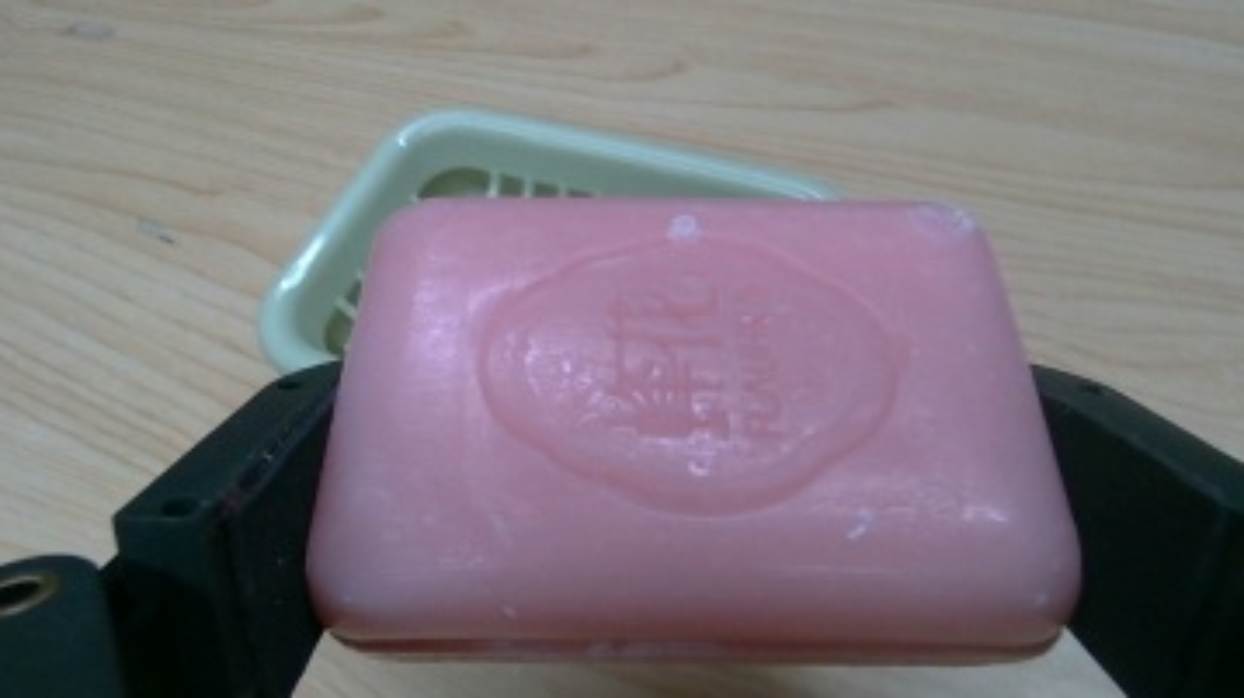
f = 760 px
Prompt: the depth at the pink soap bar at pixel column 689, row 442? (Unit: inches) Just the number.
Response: 3.0

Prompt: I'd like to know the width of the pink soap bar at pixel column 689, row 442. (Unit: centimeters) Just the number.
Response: 5.1

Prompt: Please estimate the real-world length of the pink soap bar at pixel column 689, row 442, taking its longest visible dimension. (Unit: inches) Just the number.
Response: 2.9

